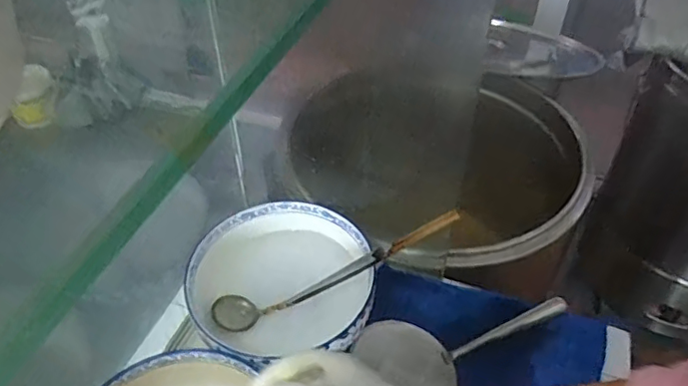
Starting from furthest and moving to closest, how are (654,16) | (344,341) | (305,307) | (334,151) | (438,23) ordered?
(438,23) > (654,16) > (334,151) > (305,307) > (344,341)

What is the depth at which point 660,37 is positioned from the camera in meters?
1.18

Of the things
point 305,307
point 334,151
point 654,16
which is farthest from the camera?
point 654,16

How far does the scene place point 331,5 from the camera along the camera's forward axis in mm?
1448

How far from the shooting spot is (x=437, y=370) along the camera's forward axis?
2.302 feet

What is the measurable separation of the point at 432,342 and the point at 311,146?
408 mm

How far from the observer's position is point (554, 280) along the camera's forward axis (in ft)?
4.90

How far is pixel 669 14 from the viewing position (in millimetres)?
1194

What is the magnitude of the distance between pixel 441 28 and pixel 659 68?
48.2 centimetres

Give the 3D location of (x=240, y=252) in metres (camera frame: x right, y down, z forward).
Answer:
(-0.136, 0.079, 0.751)

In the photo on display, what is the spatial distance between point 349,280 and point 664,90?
88.8cm

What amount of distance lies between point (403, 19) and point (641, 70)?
1.884 ft

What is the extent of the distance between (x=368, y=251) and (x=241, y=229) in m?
0.18

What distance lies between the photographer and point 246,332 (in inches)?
27.66

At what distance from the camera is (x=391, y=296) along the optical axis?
2.483 feet

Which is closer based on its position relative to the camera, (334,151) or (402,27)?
(334,151)

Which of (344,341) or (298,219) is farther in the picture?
(298,219)

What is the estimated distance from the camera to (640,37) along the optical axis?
1.18m

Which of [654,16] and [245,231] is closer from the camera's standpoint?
[245,231]

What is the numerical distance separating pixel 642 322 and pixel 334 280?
3.540 ft

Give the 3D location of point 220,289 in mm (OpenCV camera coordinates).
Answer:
(-158, 123, 728)

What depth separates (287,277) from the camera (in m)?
0.74

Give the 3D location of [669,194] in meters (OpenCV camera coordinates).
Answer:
(0.759, 0.005, 1.334)
